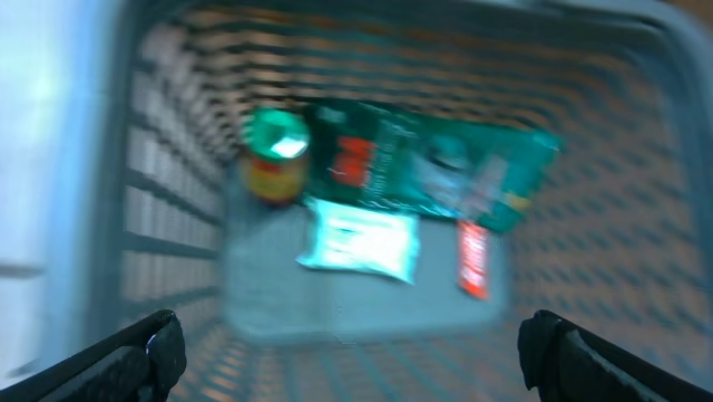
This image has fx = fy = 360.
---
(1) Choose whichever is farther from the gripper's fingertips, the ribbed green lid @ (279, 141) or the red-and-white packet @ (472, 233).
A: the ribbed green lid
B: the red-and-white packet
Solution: B
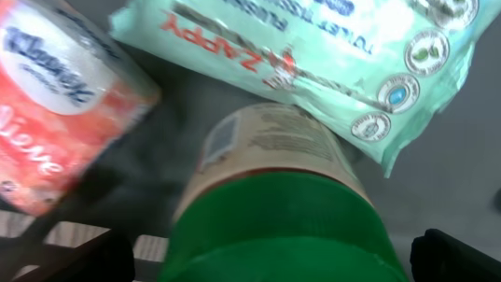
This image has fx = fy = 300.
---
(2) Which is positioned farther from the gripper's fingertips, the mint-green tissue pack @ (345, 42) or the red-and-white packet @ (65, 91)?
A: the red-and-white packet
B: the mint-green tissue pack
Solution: A
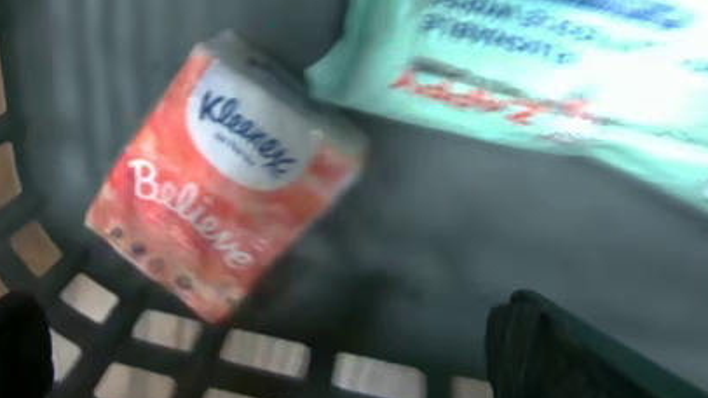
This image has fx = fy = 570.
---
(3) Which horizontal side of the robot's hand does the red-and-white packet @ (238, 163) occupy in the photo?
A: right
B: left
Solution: B
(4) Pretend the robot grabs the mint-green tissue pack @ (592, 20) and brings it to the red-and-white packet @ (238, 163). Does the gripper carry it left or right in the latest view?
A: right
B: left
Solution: B
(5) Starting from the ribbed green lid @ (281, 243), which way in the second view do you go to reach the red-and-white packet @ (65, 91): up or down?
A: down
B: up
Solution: B
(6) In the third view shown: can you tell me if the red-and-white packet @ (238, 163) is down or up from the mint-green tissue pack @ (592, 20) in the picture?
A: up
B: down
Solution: B
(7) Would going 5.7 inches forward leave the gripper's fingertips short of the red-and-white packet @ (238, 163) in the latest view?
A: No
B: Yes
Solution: A
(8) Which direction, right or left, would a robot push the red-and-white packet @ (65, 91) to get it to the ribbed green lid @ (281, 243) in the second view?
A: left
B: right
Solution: B
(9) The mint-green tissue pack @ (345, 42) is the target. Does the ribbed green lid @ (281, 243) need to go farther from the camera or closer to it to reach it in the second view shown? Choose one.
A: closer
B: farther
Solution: B
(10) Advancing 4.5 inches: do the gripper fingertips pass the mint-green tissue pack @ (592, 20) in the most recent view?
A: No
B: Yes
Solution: B
